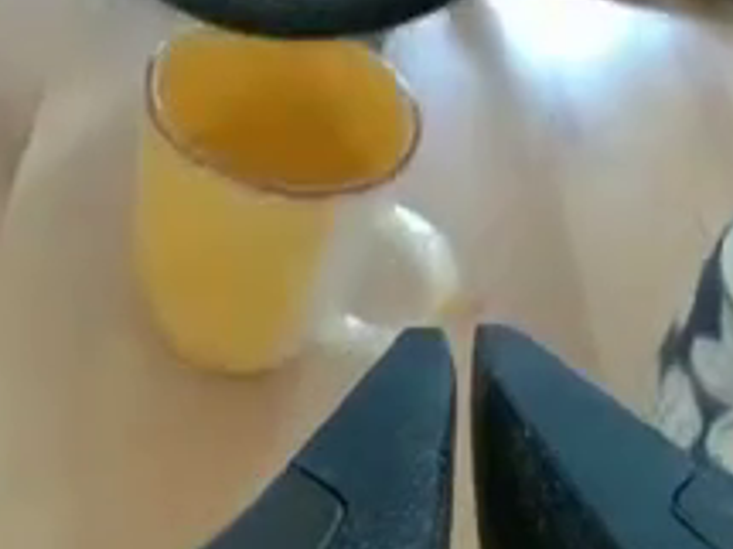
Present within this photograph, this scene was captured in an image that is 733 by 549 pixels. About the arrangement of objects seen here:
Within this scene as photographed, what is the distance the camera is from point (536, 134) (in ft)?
1.768

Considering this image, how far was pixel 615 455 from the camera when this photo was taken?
78mm

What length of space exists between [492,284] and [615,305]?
54mm

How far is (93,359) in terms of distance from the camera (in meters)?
0.382

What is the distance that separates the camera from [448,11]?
597 millimetres

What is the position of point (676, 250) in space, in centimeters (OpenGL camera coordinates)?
(14.0, 1.2, -50.2)

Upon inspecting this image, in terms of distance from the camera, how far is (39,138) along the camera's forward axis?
451mm

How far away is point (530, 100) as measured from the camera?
557 mm

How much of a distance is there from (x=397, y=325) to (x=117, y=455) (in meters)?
0.120

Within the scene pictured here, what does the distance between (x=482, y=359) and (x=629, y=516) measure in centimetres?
3.2

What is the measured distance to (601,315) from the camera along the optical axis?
46.0cm

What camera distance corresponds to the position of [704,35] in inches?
25.72

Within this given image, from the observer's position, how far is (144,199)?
1.145 feet

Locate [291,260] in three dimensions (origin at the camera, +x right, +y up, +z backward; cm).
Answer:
(-2.3, 0.5, -34.1)

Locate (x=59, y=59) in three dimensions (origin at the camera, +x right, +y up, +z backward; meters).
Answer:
(-0.138, 0.097, -0.490)
